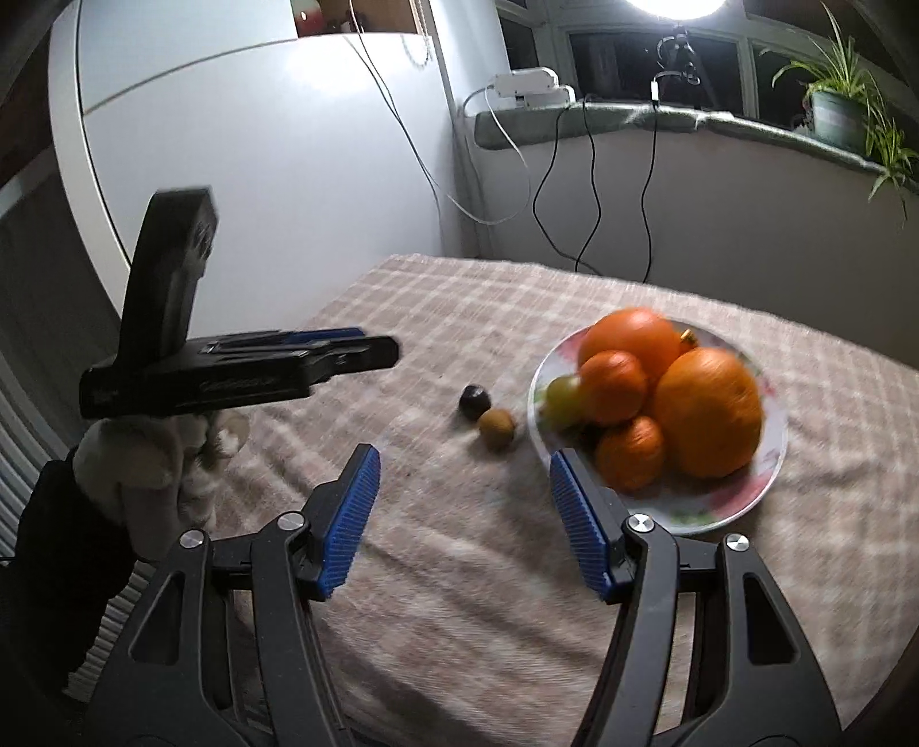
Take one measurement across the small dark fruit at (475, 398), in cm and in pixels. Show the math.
Actual span: about 2.6 cm
Opposite edges: (460, 414), (485, 389)
Apparent span = sqrt((485 - 460)^2 + (414 - 389)^2) = 35 px
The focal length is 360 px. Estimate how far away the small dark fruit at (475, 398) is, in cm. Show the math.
Depth = focal length * actual span / apparent span = 360 * 2.6 / 35 = 26.7 cm
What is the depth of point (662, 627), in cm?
4.2
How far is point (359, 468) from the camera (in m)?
0.102
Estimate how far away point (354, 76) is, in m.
0.390
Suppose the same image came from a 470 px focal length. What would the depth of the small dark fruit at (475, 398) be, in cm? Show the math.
Depth = focal length * actual span / apparent span = 470 * 2.6 / 35 = 34.9 cm
